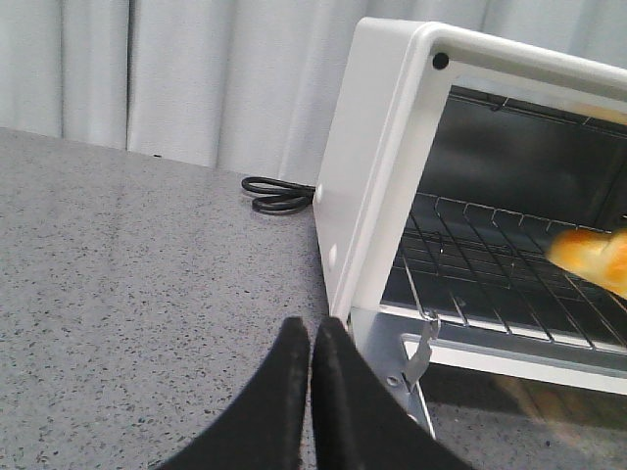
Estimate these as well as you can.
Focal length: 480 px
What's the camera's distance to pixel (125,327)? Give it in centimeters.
Around 29.8 cm.
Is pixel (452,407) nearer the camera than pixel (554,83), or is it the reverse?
I'd say pixel (554,83).
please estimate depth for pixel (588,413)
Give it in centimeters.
Close to 30.9 cm.
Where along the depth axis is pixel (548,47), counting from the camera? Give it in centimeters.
Roughly 58.1 cm.
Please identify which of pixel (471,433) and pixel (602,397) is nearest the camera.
Closer: pixel (471,433)
